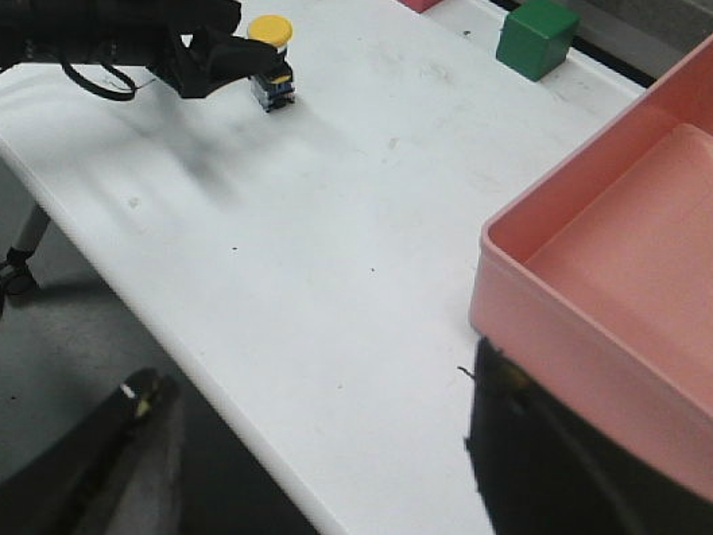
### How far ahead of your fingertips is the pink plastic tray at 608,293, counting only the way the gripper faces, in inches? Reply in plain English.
The axial distance from the jaws to the pink plastic tray at 608,293 is 13.3 inches.

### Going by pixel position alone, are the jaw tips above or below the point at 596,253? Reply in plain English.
In the photo, the jaw tips are below the point at 596,253.

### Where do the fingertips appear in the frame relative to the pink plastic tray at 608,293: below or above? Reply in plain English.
In the frame, the fingertips are below the pink plastic tray at 608,293.

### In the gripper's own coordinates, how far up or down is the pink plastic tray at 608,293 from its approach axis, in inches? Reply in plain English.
The up/down move of the end effector in its own frame that lines it up with the pink plastic tray at 608,293 is 5.5 inches down.

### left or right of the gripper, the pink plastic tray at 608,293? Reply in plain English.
Compared with the jaws, the pink plastic tray at 608,293 is off to the right.

